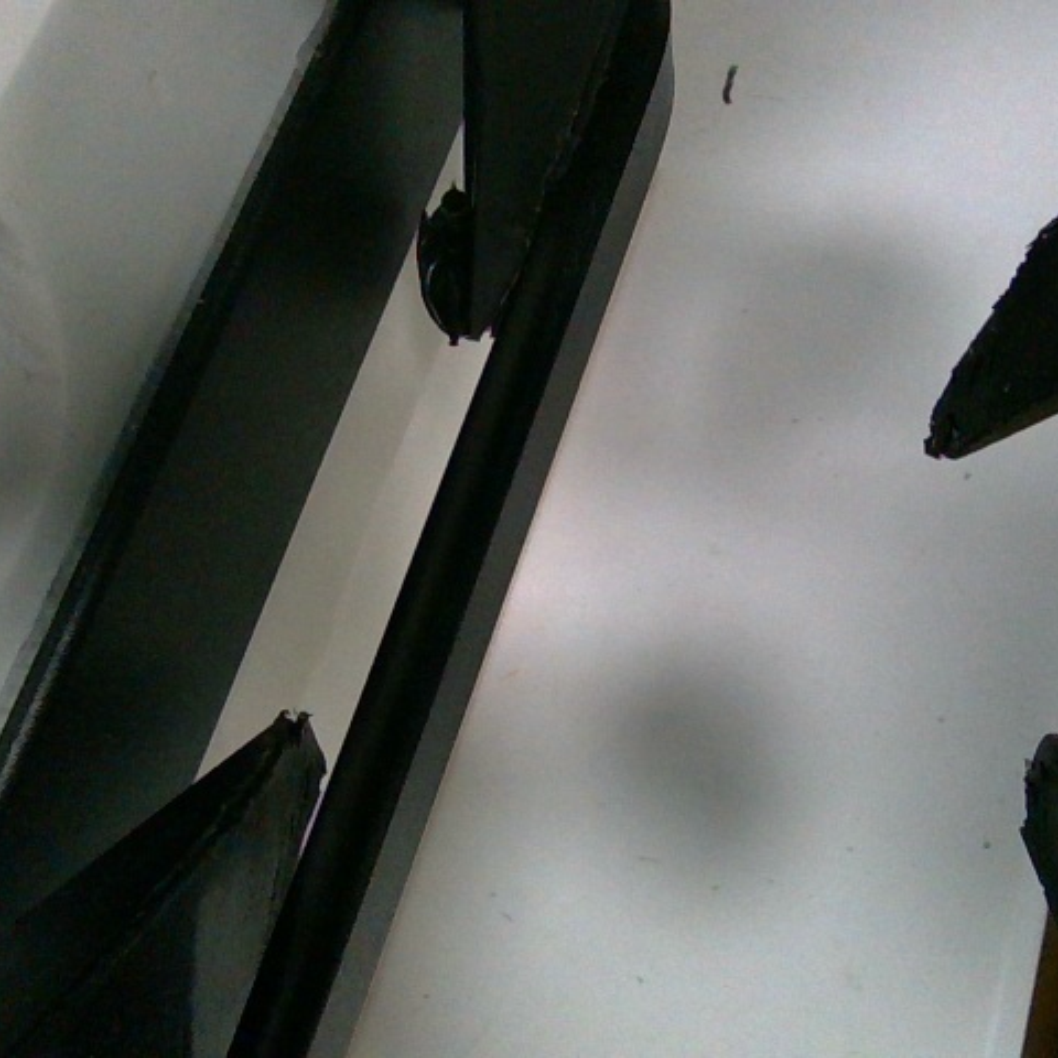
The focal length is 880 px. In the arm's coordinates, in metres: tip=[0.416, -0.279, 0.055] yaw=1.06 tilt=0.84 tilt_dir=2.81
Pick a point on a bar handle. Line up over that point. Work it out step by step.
Bar handle: at (435, 598)
Where the gripper would land: (707, 775)
Gap right in the picture: about -0.025 m
Gap up in the picture: about 0.014 m
Picture right, in the arm's axes = (cos(yaw), sin(yaw)) = (cos(1.06), sin(1.06)) = (0.489, 0.872)
Picture up, in the arm's axes = (-sin(yaw), cos(yaw)) = (-0.872, 0.489)
Move = gap right * picture right + gap up * picture up = -0.025 * (0.489, 0.872) + 0.014 * (-0.872, 0.489) = (-0.024, -0.015) m
Target = tip + move = (0.416, -0.279) + (-0.024, -0.015) = (0.392, -0.294) m
Length of the move = sqrt((-0.024)^2 + (-0.015)^2) = 0.028 m
Lined up before the move (within 0.02 m)? 0.028 >= 0.02, so no
